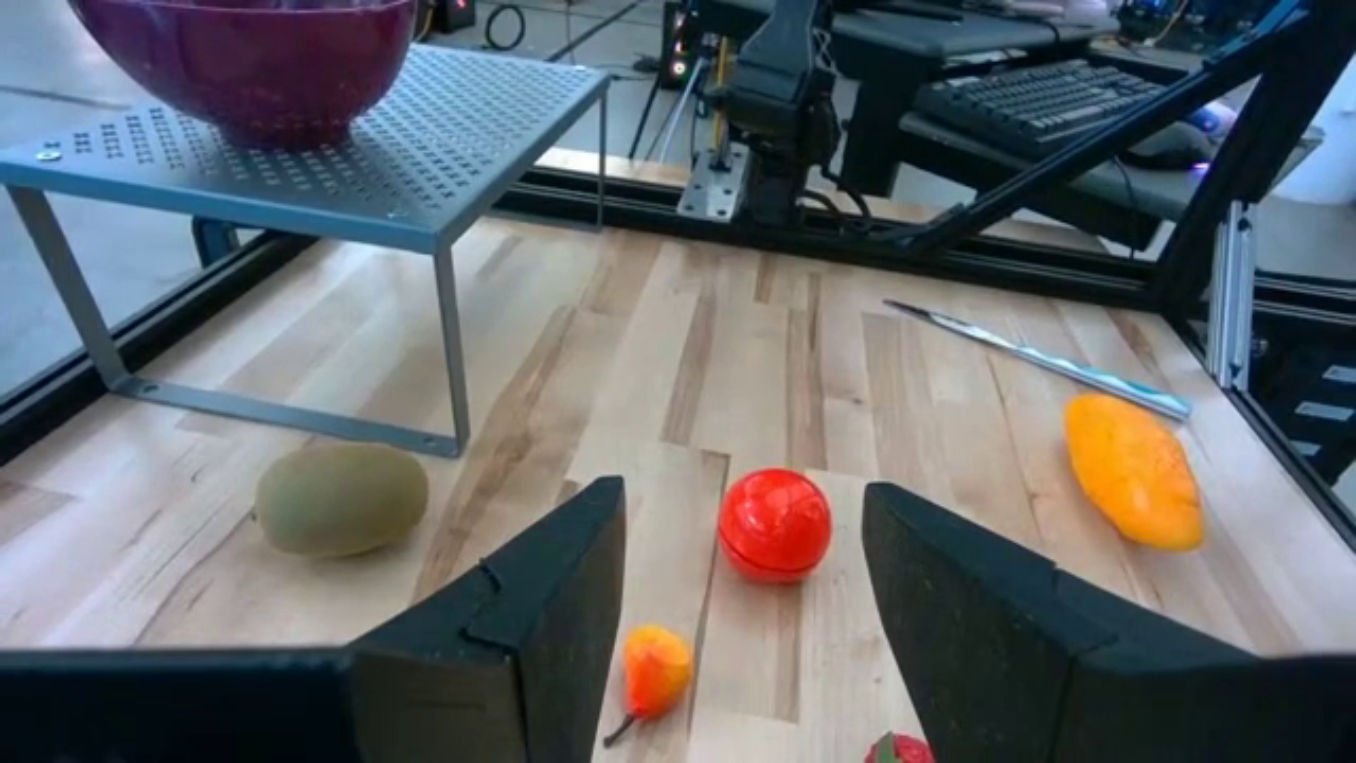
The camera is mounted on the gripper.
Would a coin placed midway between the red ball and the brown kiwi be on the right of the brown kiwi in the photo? yes
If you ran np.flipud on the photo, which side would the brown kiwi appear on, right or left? left
